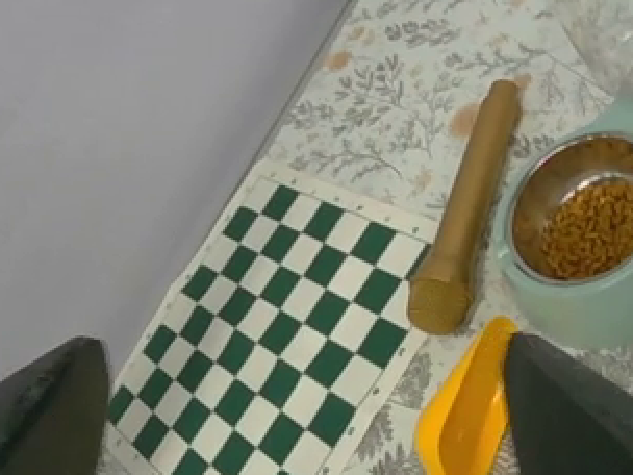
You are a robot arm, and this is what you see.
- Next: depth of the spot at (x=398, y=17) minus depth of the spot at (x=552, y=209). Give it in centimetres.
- 29.3 cm
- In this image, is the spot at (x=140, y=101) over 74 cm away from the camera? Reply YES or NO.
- YES
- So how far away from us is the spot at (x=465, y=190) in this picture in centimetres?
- 72.4 cm
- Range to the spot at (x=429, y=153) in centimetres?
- 82.0 cm
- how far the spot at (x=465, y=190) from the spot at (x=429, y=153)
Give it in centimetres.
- 10.4 cm
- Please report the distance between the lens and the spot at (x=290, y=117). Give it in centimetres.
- 98.5 cm
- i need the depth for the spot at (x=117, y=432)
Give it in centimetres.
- 88.8 cm
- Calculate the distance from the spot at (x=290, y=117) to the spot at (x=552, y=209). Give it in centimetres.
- 39.5 cm
